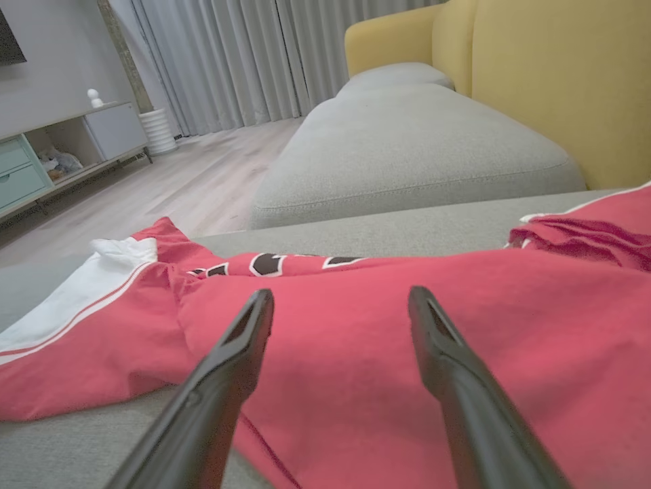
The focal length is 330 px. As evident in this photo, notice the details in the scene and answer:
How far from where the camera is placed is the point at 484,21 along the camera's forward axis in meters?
1.119

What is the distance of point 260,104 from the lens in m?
3.575

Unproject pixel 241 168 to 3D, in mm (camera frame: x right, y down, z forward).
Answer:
(-533, -479, 2179)

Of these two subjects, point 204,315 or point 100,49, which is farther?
point 100,49

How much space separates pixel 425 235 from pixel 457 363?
22.1 centimetres

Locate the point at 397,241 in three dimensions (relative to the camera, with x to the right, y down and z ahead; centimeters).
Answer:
(6.1, -0.2, 28.2)

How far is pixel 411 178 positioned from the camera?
521 mm

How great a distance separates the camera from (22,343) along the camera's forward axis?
22.9cm

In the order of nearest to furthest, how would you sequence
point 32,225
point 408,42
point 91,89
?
point 32,225, point 408,42, point 91,89

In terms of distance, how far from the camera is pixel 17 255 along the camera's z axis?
62.86 inches

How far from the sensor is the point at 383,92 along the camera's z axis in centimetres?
117.2

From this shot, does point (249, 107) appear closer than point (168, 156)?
No

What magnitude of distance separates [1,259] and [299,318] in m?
2.127

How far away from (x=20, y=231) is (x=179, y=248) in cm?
230.4

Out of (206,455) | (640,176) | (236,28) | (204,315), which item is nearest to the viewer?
(206,455)

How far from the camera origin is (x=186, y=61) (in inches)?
137.04

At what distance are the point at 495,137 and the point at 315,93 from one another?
317.8 centimetres

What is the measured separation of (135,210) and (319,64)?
234.5 cm

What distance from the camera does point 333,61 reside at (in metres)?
3.285

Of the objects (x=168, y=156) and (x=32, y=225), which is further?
(x=168, y=156)

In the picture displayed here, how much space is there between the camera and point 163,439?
0.059 meters

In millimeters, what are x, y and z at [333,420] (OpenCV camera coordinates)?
(3, 67, 121)

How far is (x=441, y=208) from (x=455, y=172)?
194mm
